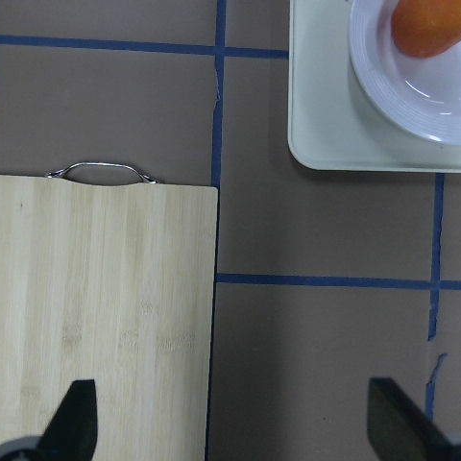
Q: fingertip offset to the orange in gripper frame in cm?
Right: 20.8 cm / up: 22.3 cm / forward: 29.3 cm.
